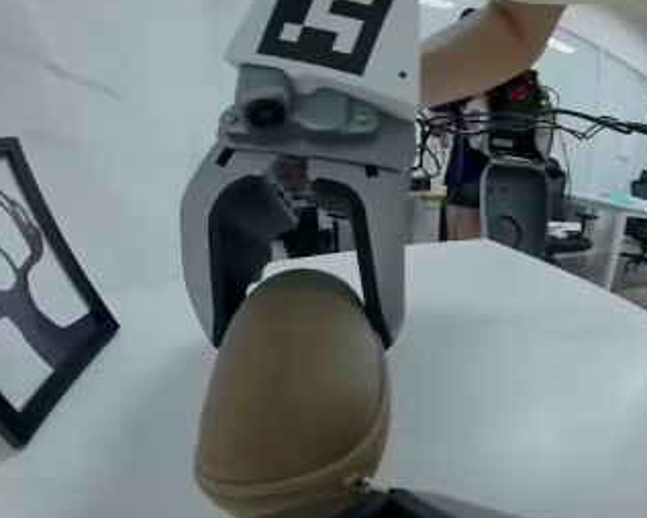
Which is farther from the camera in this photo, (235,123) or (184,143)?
(184,143)

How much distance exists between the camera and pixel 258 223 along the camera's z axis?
0.665 ft

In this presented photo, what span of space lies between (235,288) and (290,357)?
0.258 feet

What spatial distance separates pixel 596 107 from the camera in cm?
224.6

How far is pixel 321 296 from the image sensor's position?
0.480 ft

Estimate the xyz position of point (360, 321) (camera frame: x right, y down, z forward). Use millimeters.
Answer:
(17, 29, 141)

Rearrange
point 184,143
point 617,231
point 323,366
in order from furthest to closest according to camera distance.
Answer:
1. point 617,231
2. point 184,143
3. point 323,366

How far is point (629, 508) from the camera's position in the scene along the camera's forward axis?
0.06 meters

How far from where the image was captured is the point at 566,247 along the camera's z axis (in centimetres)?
181.0

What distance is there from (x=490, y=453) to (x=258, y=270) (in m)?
0.18

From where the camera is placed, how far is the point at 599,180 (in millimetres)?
2471

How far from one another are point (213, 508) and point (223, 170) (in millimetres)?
164

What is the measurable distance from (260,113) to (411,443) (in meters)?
0.17

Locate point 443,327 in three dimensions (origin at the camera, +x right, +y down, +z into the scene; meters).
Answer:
(0.097, 0.053, 0.231)

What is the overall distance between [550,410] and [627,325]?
0.18m

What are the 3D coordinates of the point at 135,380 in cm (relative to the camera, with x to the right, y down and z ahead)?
(-14.1, 8.0, 20.3)

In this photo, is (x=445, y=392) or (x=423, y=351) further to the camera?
(x=423, y=351)

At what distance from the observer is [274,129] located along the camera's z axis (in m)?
0.16

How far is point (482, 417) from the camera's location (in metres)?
0.14

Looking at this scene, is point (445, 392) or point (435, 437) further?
point (445, 392)

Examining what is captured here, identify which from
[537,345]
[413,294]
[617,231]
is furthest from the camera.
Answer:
[617,231]

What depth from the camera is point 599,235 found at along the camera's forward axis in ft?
6.92

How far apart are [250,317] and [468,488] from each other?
124 millimetres
